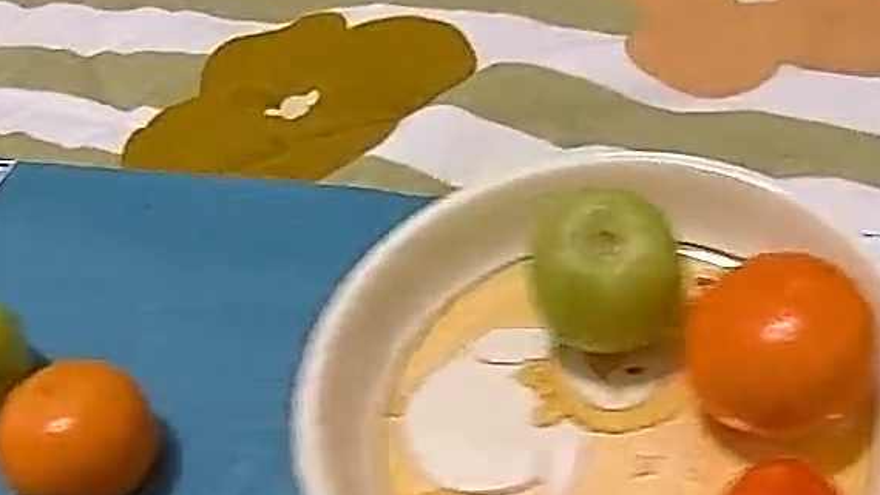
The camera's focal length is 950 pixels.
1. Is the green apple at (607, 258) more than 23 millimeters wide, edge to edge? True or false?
true
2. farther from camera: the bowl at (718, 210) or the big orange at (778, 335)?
the bowl
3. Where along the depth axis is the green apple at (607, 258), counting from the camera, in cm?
28.3 centimeters
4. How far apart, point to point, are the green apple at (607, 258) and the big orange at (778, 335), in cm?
5.9 centimeters
